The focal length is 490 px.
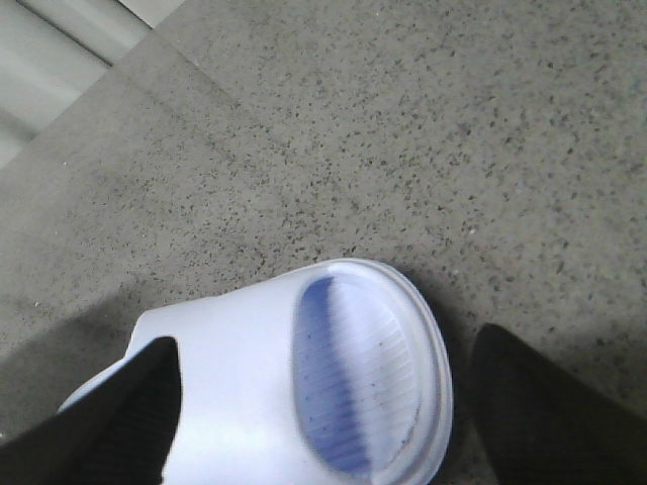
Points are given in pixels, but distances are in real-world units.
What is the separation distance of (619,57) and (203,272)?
0.774 ft

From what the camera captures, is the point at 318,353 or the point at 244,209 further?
the point at 244,209

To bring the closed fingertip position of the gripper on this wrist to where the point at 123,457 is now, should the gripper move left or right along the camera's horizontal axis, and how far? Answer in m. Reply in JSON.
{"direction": "left", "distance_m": 0.035}

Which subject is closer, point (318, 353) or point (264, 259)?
point (318, 353)

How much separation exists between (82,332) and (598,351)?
331 millimetres

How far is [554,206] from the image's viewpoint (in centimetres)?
18.4

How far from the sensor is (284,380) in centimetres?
17.1

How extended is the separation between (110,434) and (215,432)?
10.2cm

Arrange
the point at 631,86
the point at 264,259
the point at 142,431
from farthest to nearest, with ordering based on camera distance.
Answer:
the point at 264,259
the point at 631,86
the point at 142,431

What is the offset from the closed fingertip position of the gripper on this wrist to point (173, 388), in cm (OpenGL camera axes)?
(-3.4, -0.2, 1.1)

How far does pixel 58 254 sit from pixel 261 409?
356 millimetres

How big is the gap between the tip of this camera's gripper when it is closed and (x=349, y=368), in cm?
7.7

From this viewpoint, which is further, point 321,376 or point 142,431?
point 321,376

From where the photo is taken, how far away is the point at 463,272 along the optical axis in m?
0.195

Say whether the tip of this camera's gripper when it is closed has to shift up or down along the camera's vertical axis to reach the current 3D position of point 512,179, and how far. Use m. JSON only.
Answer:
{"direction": "up", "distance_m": 0.053}

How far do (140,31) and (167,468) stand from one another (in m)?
0.516

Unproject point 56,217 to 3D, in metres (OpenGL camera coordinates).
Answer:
(-0.266, 0.014, -0.489)

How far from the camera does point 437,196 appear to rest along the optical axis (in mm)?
219

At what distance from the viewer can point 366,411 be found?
0.581 feet

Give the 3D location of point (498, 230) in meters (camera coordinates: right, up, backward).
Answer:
(0.067, 0.000, -0.194)

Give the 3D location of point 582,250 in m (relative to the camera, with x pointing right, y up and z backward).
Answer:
(0.088, -0.006, -0.172)

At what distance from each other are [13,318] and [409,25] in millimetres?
412

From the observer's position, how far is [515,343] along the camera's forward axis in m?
0.103

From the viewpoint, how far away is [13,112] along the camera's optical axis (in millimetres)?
650

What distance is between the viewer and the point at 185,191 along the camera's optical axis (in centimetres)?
35.8

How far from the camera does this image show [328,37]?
33.2cm

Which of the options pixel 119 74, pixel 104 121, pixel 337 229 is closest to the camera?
pixel 337 229
